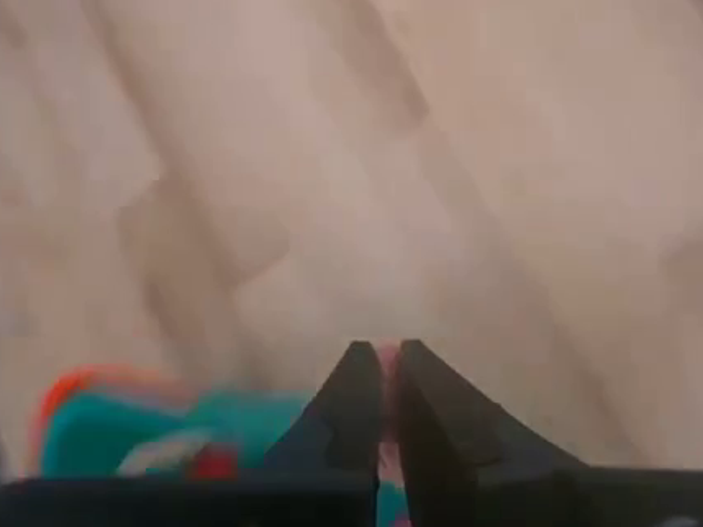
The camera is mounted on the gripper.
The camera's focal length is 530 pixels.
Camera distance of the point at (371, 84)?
255 mm
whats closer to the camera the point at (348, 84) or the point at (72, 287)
the point at (348, 84)
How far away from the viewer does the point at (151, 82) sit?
296 mm
